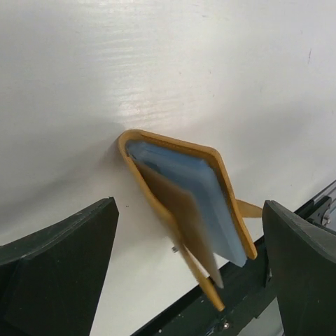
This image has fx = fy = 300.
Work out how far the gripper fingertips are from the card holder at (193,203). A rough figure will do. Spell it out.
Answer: twenty millimetres
